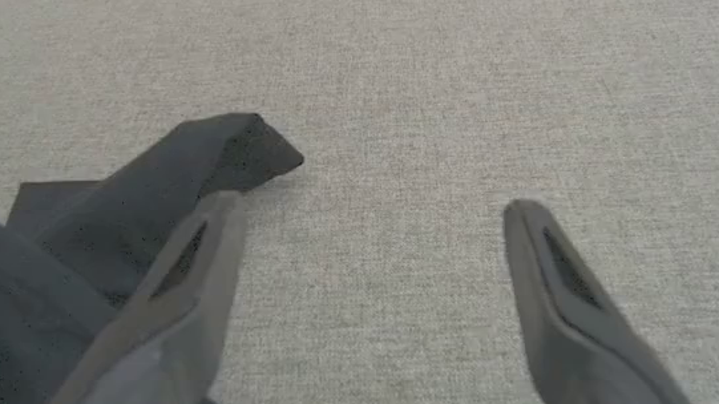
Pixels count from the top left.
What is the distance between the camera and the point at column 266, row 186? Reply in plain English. It's roughly 21.9 cm from the lens.
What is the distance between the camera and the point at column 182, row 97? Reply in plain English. It's roughly 25.9 cm from the lens.
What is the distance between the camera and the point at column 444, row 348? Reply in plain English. It's roughly 17.4 cm from the lens.
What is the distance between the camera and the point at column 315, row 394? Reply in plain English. It's roughly 17.0 cm from the lens.
